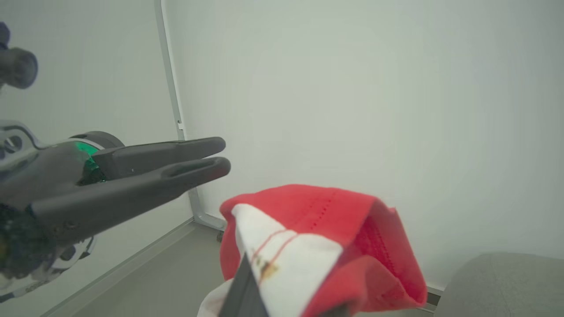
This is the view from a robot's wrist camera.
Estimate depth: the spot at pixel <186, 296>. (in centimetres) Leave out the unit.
73.5

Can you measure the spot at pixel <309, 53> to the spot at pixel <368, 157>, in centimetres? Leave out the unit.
31.8

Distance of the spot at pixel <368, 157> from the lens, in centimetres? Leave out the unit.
59.3

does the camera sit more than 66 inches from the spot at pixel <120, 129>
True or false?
False.

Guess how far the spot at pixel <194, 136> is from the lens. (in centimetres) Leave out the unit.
86.1

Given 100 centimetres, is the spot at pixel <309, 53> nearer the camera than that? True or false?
True.

